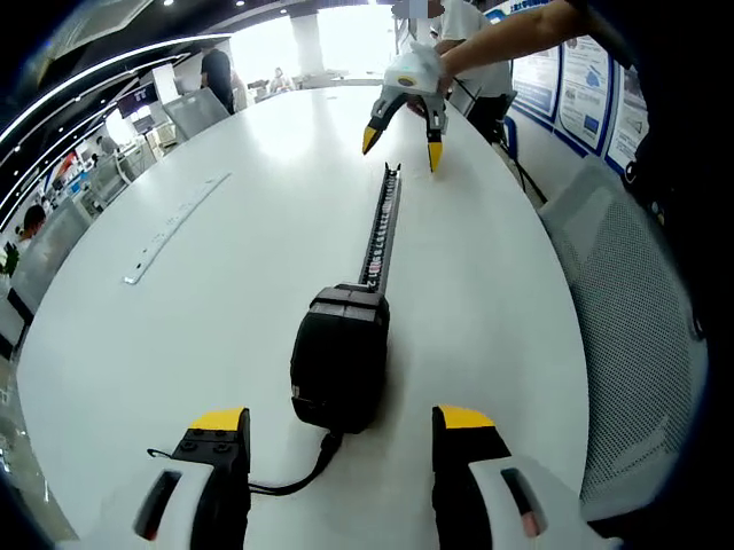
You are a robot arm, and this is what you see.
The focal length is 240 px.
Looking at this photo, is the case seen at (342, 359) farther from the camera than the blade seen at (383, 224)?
No
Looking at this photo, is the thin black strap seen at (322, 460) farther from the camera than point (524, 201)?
No
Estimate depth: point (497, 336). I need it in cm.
18.9 centimetres
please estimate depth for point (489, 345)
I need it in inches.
7.3 inches
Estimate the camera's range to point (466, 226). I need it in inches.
10.9 inches
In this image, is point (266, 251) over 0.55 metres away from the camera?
No
